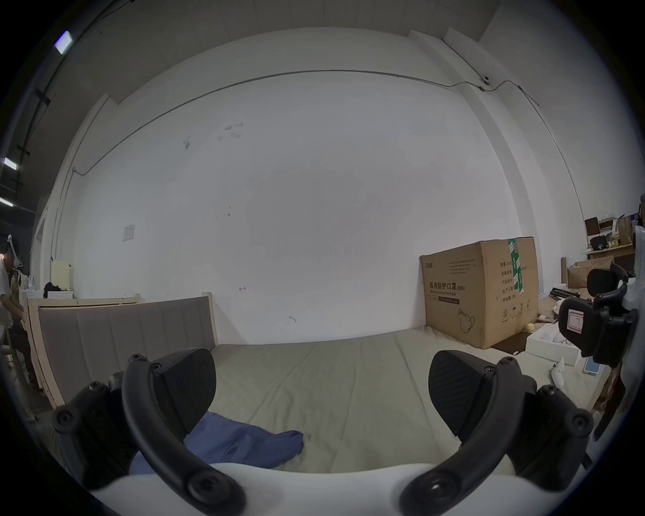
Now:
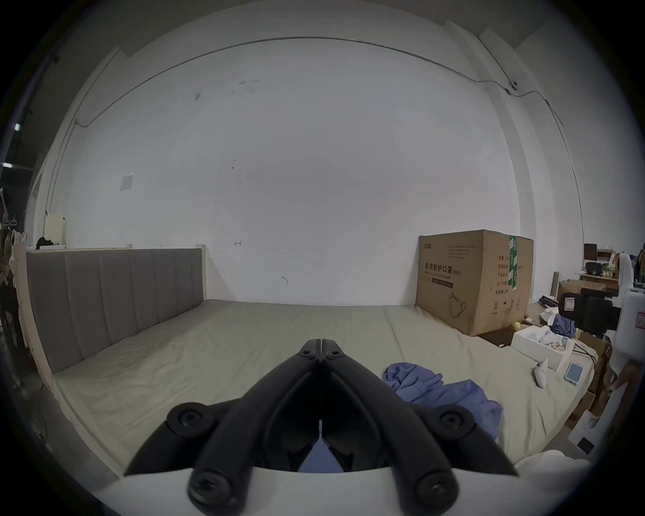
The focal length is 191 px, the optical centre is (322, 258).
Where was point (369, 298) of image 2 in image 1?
[378, 326]
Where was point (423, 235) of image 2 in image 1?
[423, 255]
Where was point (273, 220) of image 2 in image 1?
[274, 262]
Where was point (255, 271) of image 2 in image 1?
[262, 314]
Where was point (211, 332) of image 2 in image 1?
[224, 378]
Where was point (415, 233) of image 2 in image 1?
[415, 255]
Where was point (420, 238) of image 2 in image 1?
[421, 258]
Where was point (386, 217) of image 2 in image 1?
[384, 244]
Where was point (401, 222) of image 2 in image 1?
[399, 246]
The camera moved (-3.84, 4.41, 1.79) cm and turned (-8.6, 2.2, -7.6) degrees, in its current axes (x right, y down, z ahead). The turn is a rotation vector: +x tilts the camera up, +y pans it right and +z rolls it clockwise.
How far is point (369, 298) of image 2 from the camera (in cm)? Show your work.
Match in image 1: (378, 326)
Lens distortion: small
Corrected for the turn = (378, 326) rotated by (8.6, -2.2, 7.6) degrees = (361, 301)
Parallax in x = 361 − 369 = -8 px, too small to triangulate
Depth by eye ≈ 124.6 cm
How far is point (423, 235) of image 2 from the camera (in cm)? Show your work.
Match in image 1: (423, 255)
Lens distortion: too large to triangulate
Depth by eye ≈ 123.8 cm
